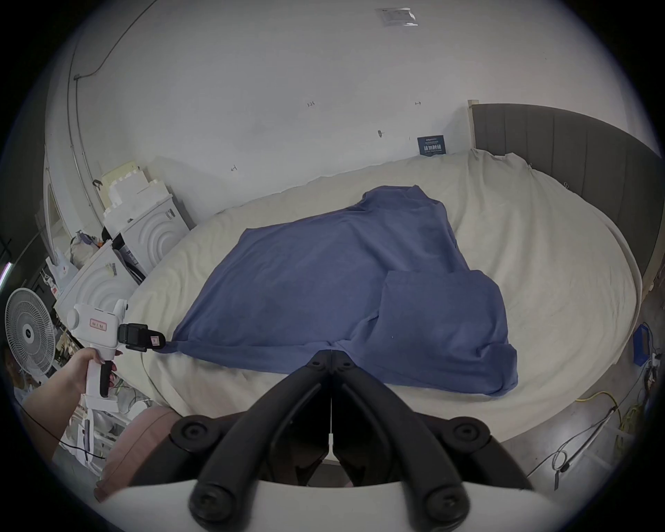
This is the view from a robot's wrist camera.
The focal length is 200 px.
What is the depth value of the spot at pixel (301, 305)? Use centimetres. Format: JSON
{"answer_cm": 32.6}
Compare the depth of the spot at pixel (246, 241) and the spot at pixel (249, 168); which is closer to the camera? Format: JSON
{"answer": "spot at pixel (246, 241)"}
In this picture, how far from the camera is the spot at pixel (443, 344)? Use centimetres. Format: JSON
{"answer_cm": 19.0}
